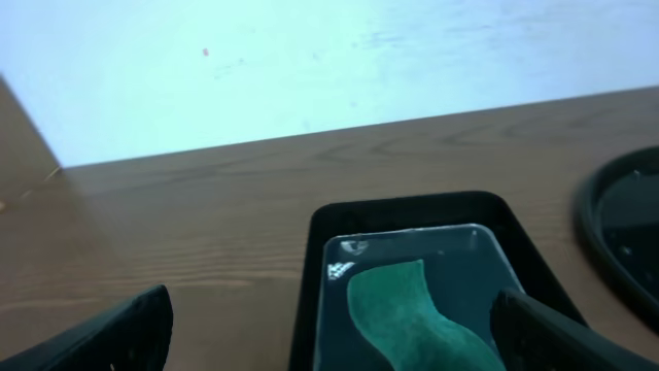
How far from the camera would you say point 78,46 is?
534mm

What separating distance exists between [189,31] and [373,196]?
38.9 centimetres

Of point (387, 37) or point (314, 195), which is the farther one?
point (387, 37)

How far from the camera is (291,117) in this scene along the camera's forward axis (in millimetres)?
597

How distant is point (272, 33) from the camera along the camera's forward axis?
524 millimetres

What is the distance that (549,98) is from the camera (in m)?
0.580

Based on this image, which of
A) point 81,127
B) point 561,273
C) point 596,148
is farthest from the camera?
point 81,127

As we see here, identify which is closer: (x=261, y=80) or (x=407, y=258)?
(x=407, y=258)

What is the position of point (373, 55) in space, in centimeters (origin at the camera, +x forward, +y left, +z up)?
(54.1, -6.7, 21.2)

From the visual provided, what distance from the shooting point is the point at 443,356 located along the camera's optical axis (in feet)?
0.685

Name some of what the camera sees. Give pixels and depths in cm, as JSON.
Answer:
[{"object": "sponge", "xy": [413, 315], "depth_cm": 23.3}]

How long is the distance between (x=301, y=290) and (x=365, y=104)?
15.90 inches

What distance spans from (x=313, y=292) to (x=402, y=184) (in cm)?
20.4

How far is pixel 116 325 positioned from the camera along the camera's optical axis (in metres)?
0.071

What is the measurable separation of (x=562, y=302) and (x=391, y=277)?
117mm

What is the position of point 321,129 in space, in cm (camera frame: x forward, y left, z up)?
(60.8, 1.9, 10.2)

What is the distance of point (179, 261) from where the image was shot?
369mm

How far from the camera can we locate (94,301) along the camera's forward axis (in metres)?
0.336
